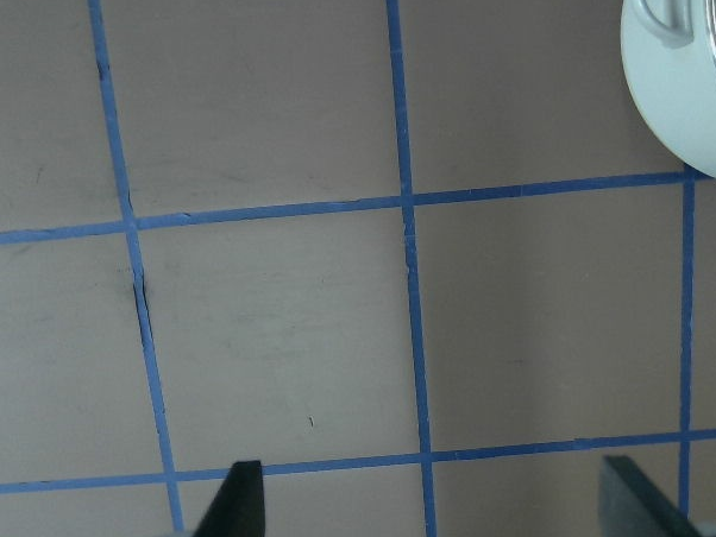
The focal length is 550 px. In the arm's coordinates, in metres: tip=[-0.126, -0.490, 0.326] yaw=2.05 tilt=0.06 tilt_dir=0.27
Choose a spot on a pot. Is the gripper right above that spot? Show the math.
Pot: pixel (693, 93)
Going straight down, the gripper lands at: (402, 280)
Gap right in the image ≈ 0.188 m
Gap up in the image ≈ 0.141 m
Image right, in the arm's axes = (cos(yaw), sin(yaw)) = (cos(2.05), sin(2.05)) = (-0.461, 0.887)
Image up, in the arm's axes = (-sin(yaw), cos(yaw)) = (-0.887, -0.461)
Move = gap right × image right + gap up × image up = 0.188 × (-0.461, 0.887) + 0.141 × (-0.887, -0.461) = (-0.212, 0.102) m
Target = tip + move = (-0.126, -0.490) + (-0.212, 0.102) = (-0.338, -0.388) m
Distance to move = √((-0.212)² + 0.102²) = 0.235 m
Lined up (within 0.02 m)? 0.235 ≥ 0.02, so no
